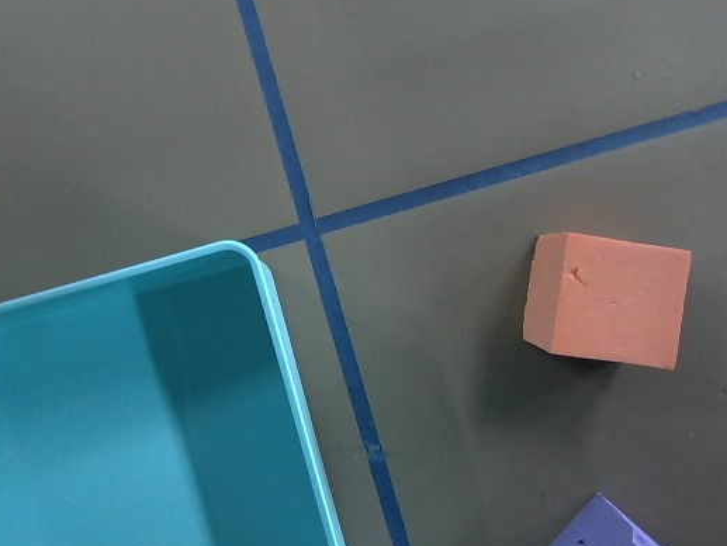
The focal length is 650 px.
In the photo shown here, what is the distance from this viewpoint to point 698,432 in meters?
0.392

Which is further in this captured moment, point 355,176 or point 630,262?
point 355,176

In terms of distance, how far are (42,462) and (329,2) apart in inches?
12.46

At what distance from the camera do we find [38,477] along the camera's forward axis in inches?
14.98

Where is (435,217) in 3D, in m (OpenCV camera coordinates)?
(0.042, -0.033, 0.383)

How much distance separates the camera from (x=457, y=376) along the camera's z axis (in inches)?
15.23

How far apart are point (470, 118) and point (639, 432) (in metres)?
0.209

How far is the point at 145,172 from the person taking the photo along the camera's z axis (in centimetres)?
37.7

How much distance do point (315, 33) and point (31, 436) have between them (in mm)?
288

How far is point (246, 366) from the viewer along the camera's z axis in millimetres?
381

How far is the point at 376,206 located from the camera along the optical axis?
1.253ft

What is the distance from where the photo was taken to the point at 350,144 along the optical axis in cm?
38.0

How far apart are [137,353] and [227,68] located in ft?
0.573

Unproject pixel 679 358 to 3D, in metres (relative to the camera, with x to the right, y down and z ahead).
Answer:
(0.185, 0.050, 0.390)

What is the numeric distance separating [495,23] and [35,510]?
391mm

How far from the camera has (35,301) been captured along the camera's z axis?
276mm

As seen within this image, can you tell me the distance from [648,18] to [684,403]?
226 mm

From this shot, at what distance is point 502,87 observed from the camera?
38.1 centimetres

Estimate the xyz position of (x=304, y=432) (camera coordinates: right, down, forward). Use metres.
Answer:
(-0.026, 0.070, 0.288)

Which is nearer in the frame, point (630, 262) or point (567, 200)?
point (630, 262)

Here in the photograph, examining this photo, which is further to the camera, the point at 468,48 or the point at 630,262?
the point at 468,48
